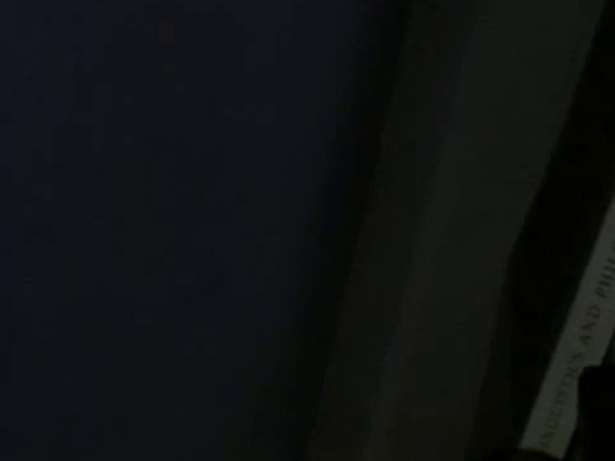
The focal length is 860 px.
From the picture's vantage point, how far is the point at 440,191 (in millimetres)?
356

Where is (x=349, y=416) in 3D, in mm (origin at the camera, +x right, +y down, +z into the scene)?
(20, 87, 405)

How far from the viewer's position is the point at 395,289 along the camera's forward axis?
37.6 centimetres

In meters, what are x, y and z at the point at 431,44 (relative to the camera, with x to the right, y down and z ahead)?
(0.048, -0.072, 0.336)

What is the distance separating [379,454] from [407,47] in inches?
7.43

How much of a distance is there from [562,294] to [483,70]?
13.1cm

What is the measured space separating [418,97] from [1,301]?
0.292 meters

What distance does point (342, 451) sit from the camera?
0.411m

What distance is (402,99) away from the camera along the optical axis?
1.137ft

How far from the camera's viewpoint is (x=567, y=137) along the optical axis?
0.324 metres

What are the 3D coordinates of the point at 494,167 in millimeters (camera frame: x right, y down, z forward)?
(76, -26, 347)

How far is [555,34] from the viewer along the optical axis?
0.324 metres

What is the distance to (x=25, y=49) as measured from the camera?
6.1 centimetres

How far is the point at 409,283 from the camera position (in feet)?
1.226

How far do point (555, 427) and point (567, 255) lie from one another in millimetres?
50

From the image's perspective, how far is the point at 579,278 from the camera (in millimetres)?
213
